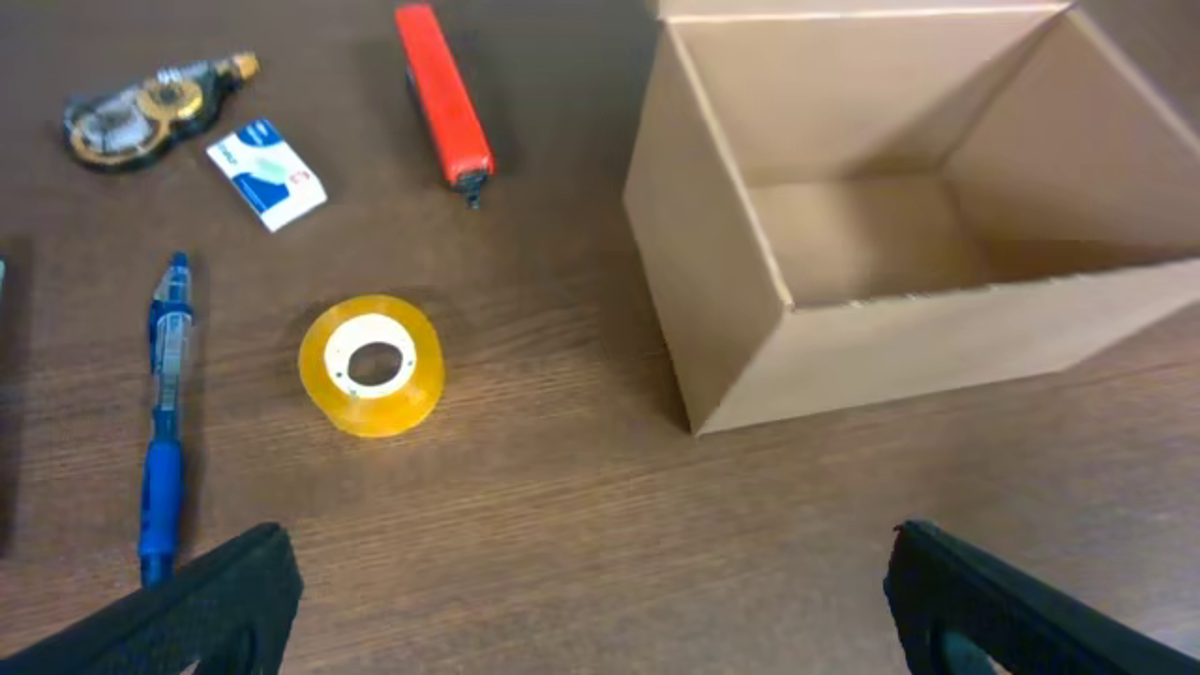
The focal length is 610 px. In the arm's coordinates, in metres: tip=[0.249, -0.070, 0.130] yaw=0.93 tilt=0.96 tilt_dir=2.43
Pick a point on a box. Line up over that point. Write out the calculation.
Box: at (282, 188)
Spot straight below the gripper: (557, 618)
Gap right in the image ≈ -0.132 m
Gap up in the image ≈ 0.175 m
Image right, in the arm's axes = (cos(yaw), sin(yaw)) = (cos(0.93), sin(0.93)) = (0.598, 0.802)
Image up, in the arm's axes = (-sin(yaw), cos(yaw)) = (-0.802, 0.598)
Move = gap right × image right + gap up × image up = -0.132 × (0.598, 0.802) + 0.175 × (-0.802, 0.598) = (-0.219, -0.001) m
Target = tip + move = (0.249, -0.070) + (-0.219, -0.001) = (0.030, -0.071) m
Length of the move = √((-0.219)² + (-0.001)²) = 0.219 m
Lined up already (within 0.02 m)? 0.219 ≥ 0.02, so no
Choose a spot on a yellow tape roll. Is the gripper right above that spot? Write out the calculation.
Yellow tape roll: at (372, 411)
Spot straight below the gripper: (557, 618)
Gap right in the image ≈ -0.073 m
Gap up in the image ≈ 0.070 m
Image right, in the arm's axes = (cos(yaw), sin(yaw)) = (cos(0.93), sin(0.93)) = (0.598, 0.802)
Image up, in the arm's axes = (-sin(yaw), cos(yaw)) = (-0.802, 0.598)
Move = gap right × image right + gap up × image up = -0.073 × (0.598, 0.802) + 0.070 × (-0.802, 0.598) = (-0.100, -0.017) m
Target = tip + move = (0.249, -0.070) + (-0.100, -0.017) = (0.149, -0.087) m
Length of the move = √((-0.100)² + (-0.017)²) = 0.101 m
Lined up (within 0.02 m)? 0.101 ≥ 0.02, so no
